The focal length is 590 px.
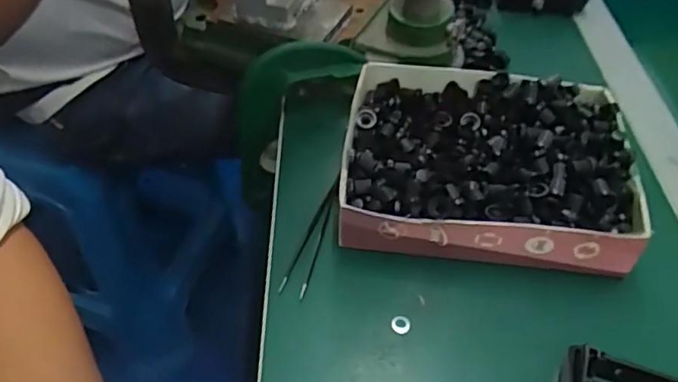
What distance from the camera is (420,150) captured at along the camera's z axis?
452mm

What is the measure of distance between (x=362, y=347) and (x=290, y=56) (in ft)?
0.766

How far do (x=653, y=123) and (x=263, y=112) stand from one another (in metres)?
0.336

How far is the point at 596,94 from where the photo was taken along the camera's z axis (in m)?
0.470

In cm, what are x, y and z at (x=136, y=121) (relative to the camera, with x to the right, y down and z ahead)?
(-24.5, -8.4, 71.8)

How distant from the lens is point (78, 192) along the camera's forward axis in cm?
80.4

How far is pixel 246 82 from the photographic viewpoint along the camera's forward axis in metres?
0.504

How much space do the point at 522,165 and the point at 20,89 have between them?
2.032ft

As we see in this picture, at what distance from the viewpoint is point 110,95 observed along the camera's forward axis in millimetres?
718

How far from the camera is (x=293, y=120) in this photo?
0.505m

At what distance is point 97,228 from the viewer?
2.761ft

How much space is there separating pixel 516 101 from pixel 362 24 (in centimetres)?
16.4

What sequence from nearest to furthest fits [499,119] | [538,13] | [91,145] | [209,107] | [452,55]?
[499,119] → [452,55] → [538,13] → [209,107] → [91,145]

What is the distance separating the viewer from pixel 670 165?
490mm

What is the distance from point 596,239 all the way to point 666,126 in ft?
0.624

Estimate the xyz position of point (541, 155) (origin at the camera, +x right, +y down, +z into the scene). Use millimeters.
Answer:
(140, -24, 408)

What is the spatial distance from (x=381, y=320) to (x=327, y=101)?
21.1cm

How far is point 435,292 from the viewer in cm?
39.0

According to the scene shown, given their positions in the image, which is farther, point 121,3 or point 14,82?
point 14,82

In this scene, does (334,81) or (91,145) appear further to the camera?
(91,145)

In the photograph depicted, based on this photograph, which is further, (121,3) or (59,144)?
(59,144)

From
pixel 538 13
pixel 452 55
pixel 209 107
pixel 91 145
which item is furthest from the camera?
pixel 91 145

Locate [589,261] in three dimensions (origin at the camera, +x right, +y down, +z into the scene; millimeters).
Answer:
(164, 46, 387)
